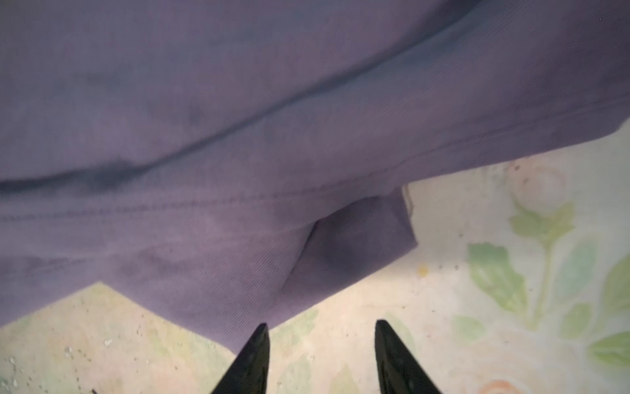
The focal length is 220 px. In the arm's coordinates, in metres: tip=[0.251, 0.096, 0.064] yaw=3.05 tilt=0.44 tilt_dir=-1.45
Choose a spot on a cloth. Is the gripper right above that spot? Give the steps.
Cloth: at (239, 136)
Spot straight below the gripper: (324, 285)
Gap right in the picture ≈ -0.043 m
Gap up in the picture ≈ 0.082 m
Picture right, in the arm's axes = (cos(yaw), sin(yaw)) = (cos(3.05), sin(3.05)) = (-0.996, 0.091)
Picture up, in the arm's axes = (-sin(yaw), cos(yaw)) = (-0.091, -0.996)
Move = gap right × picture right + gap up × picture up = -0.043 × (-0.996, 0.091) + 0.082 × (-0.091, -0.996) = (0.035, -0.086) m
New position = tip + move = (0.251, 0.096) + (0.035, -0.086) = (0.286, 0.010) m
Distance to move = √(0.035² + (-0.086)²) = 0.093 m
Lined up (within 0.02 m)? 0.093 ≥ 0.02, so no
